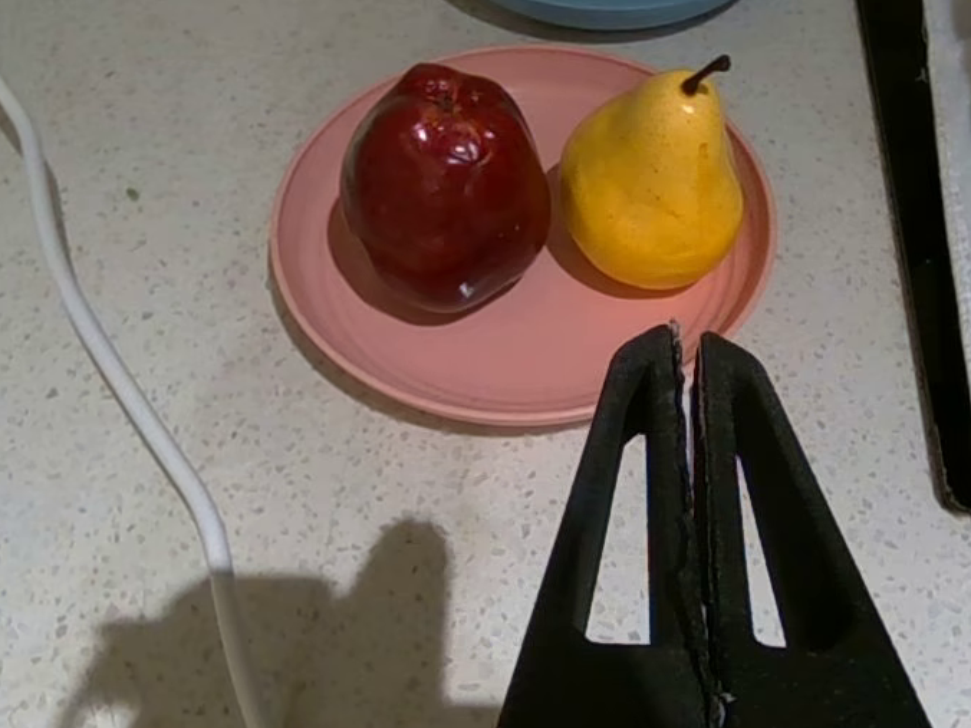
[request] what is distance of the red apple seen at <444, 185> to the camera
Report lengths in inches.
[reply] 11.3
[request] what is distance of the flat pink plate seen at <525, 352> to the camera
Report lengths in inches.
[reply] 13.2
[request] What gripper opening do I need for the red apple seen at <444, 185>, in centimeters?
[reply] 7.1
